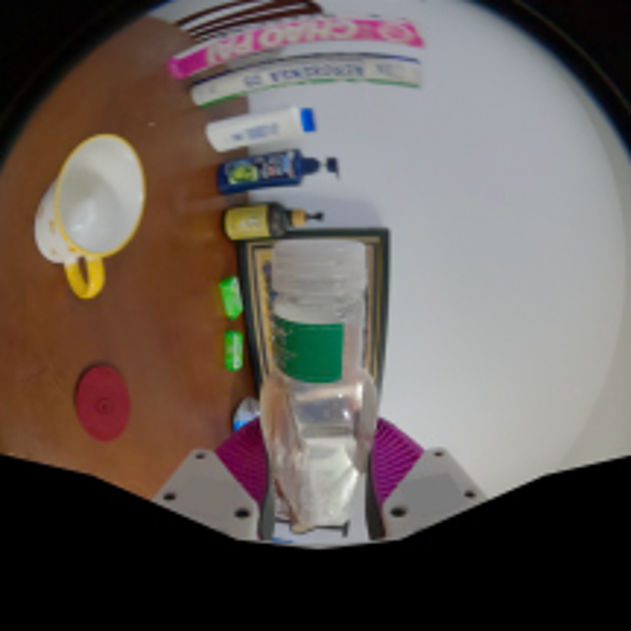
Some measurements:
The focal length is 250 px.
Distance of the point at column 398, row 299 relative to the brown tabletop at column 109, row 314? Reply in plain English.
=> From the brown tabletop at column 109, row 314 to the point at column 398, row 299 it is 61.4 cm.
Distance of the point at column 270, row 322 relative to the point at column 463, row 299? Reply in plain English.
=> From the point at column 463, row 299 to the point at column 270, row 322 it is 51.4 cm.
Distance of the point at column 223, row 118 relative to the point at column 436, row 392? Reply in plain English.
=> From the point at column 436, row 392 to the point at column 223, row 118 it is 94.0 cm.
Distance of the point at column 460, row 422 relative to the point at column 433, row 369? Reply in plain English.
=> From the point at column 433, row 369 to the point at column 460, row 422 it is 28.7 cm.
